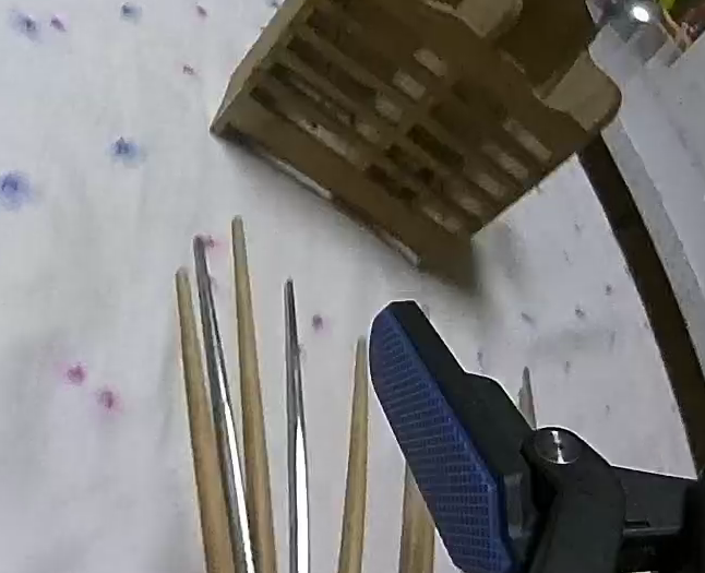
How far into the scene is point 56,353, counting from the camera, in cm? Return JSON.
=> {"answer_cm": 19.8}
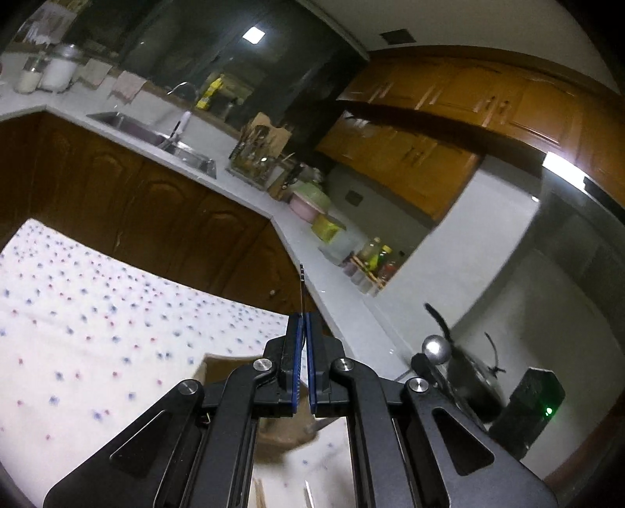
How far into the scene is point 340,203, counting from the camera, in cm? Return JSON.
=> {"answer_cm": 174.1}
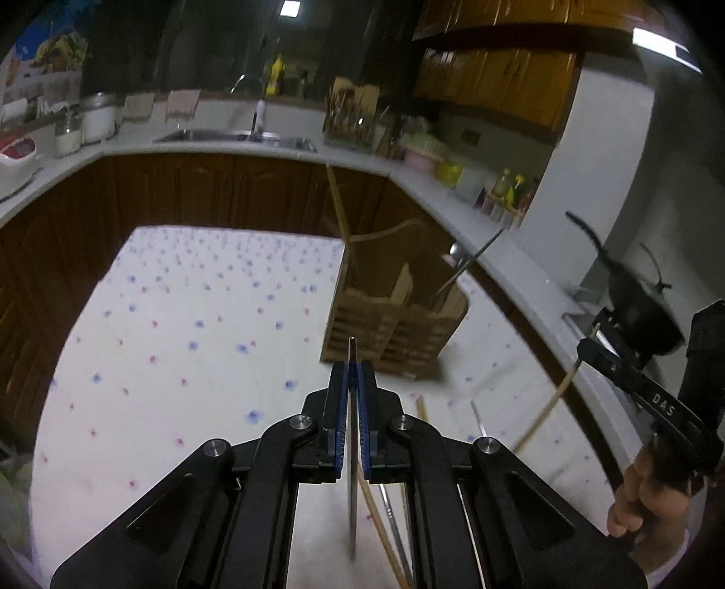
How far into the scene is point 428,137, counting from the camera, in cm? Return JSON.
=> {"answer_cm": 149.7}
